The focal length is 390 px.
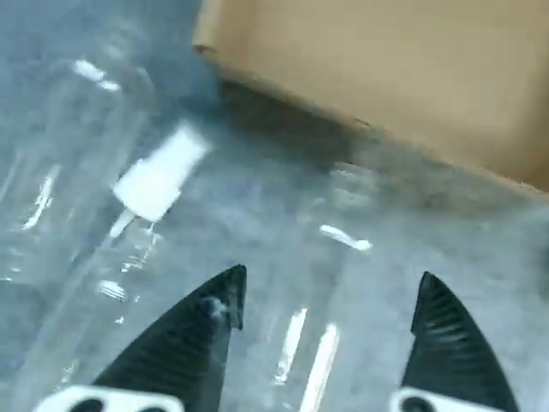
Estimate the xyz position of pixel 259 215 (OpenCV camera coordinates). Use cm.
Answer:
(-1.1, 0.4, 17.4)

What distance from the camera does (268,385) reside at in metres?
0.183

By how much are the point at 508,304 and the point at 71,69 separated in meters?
0.220

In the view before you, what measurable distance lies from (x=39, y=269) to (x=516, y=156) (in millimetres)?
219

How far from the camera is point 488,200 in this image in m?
0.170

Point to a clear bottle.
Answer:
[309, 344]

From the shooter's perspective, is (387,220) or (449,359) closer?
(449,359)

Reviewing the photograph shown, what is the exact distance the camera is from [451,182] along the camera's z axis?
17.0 centimetres

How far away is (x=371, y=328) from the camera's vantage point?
17.8 centimetres

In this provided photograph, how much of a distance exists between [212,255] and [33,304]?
8.8 cm

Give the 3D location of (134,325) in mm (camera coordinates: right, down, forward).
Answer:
(-70, 56, 181)

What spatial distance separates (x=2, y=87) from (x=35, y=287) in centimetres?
9.1

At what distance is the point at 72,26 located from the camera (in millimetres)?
167

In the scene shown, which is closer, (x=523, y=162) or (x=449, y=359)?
(x=449, y=359)

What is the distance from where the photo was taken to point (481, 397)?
0.072 meters

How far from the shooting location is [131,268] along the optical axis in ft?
0.584

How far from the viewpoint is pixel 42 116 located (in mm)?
171
